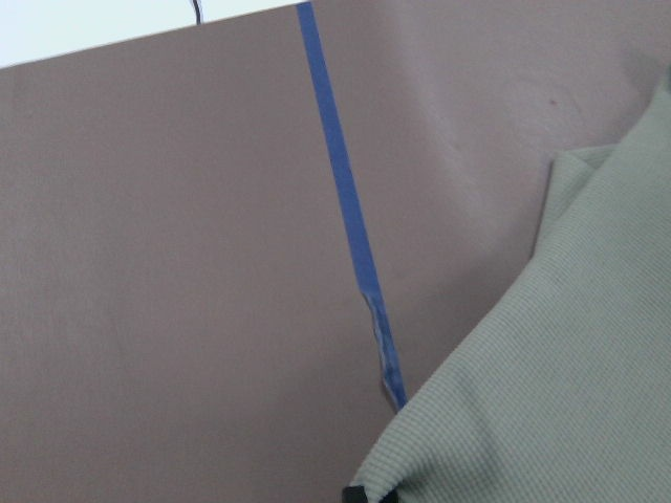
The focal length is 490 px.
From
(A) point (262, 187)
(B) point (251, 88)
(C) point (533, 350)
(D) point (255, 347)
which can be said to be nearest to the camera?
(C) point (533, 350)

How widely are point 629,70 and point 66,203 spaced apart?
0.330m

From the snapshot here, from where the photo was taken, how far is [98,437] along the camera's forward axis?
21.7cm

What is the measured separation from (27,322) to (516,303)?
233 mm

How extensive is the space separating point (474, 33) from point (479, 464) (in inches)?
9.85

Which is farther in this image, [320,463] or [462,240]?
[462,240]

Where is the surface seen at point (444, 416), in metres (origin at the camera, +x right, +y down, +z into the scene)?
(0.041, 0.062, 0.185)

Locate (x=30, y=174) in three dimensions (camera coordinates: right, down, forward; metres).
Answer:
(-0.173, -0.045, 0.276)

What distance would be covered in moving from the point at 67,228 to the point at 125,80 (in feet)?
0.343

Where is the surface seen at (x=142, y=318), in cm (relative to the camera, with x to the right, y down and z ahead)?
(-9.5, 3.1, 23.8)

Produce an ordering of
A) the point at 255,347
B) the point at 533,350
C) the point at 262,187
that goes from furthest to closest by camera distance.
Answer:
the point at 262,187 > the point at 255,347 > the point at 533,350

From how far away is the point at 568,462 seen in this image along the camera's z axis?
19.0 centimetres

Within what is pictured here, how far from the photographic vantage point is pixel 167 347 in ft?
0.759

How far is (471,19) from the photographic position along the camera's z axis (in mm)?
308

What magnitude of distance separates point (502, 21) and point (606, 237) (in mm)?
158

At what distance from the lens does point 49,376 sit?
0.750 feet

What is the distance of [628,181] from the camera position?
24.9cm

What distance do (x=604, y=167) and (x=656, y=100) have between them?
0.199 ft

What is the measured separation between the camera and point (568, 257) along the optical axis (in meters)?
0.230

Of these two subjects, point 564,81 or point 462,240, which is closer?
point 462,240

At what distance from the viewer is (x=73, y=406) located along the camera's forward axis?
0.731 ft

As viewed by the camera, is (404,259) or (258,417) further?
(404,259)

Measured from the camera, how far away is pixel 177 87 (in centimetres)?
29.7
